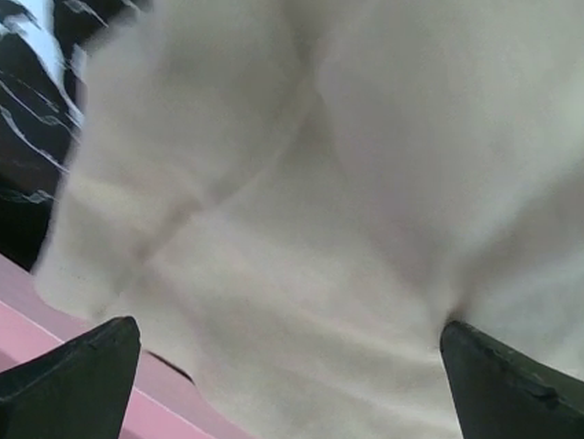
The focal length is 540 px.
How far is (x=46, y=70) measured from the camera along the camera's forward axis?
0.149 metres

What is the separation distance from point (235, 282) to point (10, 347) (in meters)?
0.125

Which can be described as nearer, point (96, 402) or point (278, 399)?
point (96, 402)

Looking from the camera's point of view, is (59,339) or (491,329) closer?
(491,329)

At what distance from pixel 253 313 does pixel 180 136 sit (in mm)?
63

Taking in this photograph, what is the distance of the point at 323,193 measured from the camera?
0.132 meters

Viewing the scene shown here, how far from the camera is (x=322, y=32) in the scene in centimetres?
11.1

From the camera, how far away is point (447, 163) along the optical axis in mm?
117

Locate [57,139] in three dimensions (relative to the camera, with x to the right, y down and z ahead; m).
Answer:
(-0.072, -0.024, 0.166)

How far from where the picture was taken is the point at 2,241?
0.226 metres

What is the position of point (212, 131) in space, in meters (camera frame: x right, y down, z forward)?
(-0.019, -0.021, 0.131)

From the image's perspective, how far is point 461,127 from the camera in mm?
111

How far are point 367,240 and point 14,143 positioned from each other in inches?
4.74

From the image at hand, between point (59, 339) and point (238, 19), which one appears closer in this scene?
point (238, 19)

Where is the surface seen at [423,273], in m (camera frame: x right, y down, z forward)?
(0.034, 0.014, 0.136)

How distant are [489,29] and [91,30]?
0.092 metres

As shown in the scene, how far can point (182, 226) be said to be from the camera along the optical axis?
0.154m

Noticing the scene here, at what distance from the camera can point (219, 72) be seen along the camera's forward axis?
4.81 inches

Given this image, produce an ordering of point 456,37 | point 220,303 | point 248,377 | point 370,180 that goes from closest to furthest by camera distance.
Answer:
point 456,37 < point 370,180 < point 220,303 < point 248,377

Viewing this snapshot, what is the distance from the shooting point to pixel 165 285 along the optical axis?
173 millimetres

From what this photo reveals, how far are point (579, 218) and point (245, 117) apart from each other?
0.077 m

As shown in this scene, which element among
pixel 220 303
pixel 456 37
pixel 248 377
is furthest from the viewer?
pixel 248 377

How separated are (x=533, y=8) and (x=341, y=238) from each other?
0.067 meters
